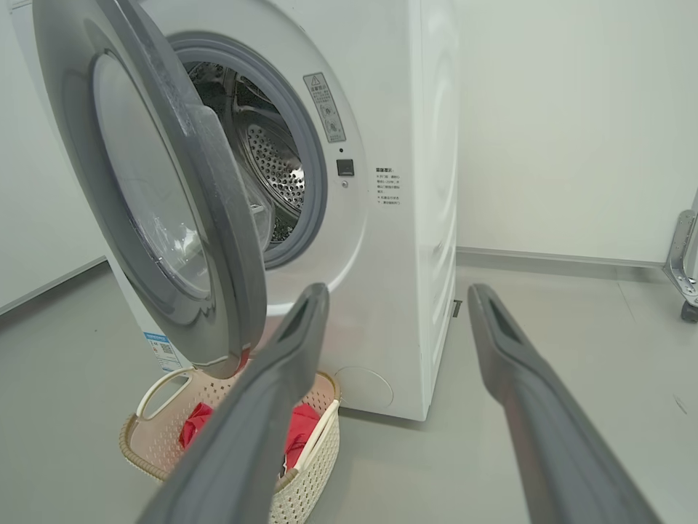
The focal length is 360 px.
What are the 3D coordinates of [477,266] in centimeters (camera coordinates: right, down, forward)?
(43.2, 1.3, 118.4)

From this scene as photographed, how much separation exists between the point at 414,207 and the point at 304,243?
0.613ft

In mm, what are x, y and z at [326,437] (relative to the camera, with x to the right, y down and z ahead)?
(-34, 254, 504)

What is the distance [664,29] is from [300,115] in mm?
846

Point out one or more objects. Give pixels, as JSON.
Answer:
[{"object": "perforated steel drum", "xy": [275, 167]}]

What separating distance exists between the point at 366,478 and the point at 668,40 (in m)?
1.089

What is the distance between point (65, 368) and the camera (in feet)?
3.101

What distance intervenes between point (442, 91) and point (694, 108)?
660mm

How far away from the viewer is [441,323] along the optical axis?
0.749m

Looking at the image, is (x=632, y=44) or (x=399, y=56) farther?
(x=632, y=44)

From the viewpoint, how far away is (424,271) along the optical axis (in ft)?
1.696

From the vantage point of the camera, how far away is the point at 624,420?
0.559 meters

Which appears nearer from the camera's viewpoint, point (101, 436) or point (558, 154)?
point (101, 436)

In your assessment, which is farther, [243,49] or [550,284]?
[550,284]

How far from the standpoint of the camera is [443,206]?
27.09 inches

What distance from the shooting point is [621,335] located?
0.755m

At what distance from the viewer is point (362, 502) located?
0.523 meters

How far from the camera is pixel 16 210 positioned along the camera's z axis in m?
1.119
